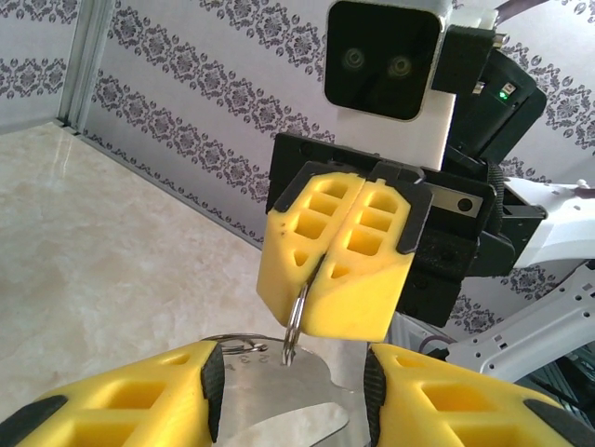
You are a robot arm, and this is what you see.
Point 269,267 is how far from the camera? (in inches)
4.9 inches

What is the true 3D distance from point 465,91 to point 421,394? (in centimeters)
12.2 centimeters

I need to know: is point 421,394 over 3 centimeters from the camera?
Yes

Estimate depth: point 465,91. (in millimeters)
143 millimeters

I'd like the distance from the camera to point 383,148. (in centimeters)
17.2 centimeters

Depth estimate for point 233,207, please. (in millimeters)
778 millimeters

